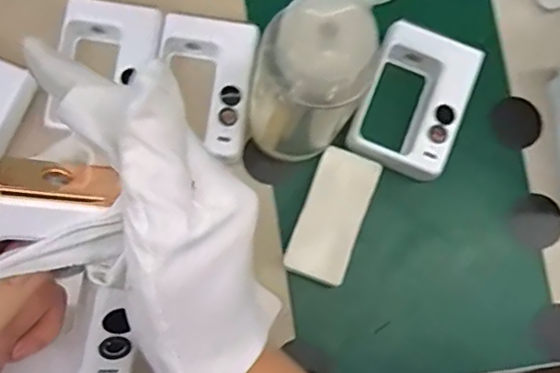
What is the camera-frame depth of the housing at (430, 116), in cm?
40.4
